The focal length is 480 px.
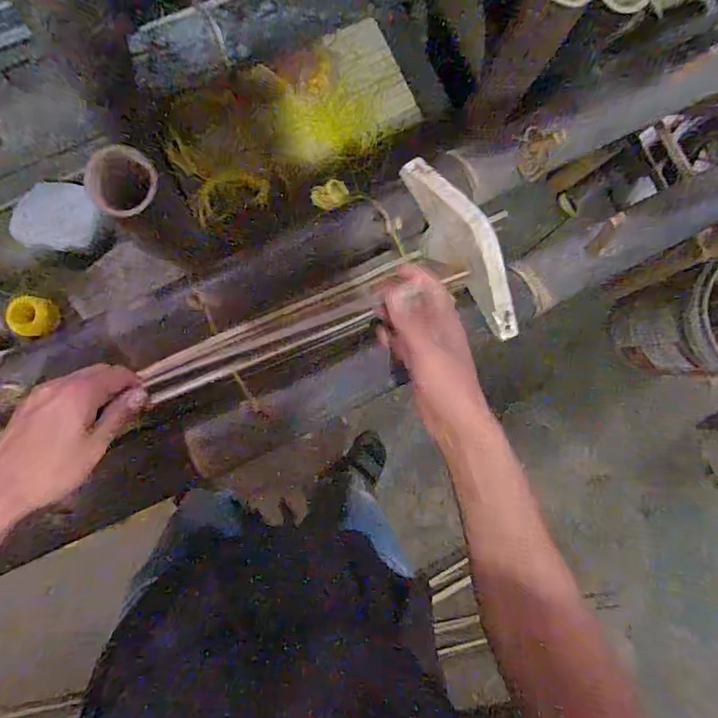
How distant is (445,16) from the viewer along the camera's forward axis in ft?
2.59

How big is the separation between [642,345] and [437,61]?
65.2 centimetres

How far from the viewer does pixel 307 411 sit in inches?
18.20

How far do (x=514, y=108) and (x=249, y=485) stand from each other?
0.72m

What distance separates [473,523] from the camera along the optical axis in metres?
0.35

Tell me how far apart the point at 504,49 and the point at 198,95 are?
1.571ft

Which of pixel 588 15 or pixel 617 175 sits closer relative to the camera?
pixel 617 175

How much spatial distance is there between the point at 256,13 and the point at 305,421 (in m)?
0.53

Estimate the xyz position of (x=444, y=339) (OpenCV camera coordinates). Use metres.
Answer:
(0.064, -0.014, 0.361)

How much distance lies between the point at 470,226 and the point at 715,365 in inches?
8.77

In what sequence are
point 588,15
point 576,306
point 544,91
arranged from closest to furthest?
point 576,306 < point 588,15 < point 544,91

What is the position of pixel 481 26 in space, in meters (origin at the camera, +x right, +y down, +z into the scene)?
(0.196, -0.534, 0.773)

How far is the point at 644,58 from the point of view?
27.84 inches

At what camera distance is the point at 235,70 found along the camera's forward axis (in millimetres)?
655

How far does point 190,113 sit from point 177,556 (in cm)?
56.2

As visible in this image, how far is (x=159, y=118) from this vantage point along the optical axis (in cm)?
62.3

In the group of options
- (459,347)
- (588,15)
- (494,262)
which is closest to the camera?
(459,347)

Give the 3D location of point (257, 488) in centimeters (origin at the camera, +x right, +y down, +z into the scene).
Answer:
(-9.5, 12.1, 45.1)

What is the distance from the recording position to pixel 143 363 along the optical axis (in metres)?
0.46

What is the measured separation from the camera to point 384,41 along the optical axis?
842 millimetres

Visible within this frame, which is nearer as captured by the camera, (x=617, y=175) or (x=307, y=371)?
(x=307, y=371)

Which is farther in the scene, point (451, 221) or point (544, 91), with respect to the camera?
point (544, 91)

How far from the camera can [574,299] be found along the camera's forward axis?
0.50 meters
